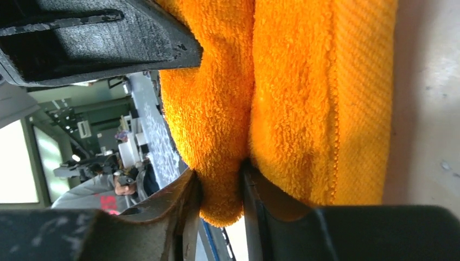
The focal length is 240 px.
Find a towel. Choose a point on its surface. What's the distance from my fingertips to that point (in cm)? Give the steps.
Where the fingertips would meet: at (223, 164), depth ≈ 14.9 cm
Towel: at (315, 56), depth ≈ 7.7 cm
Forward = object depth − fingertip depth = 7.7 − 14.9 = -7.2 cm
Right of the fingertips ≈ 3.2 cm
Down from the fingertips ≈ -4.5 cm
Distance = √(forward² + right² + down²) = √((-7.2)² + 3.2² + (-4.5)²) = 9.1 cm
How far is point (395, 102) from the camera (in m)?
0.067
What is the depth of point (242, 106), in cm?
10.6
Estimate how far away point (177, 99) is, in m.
0.112
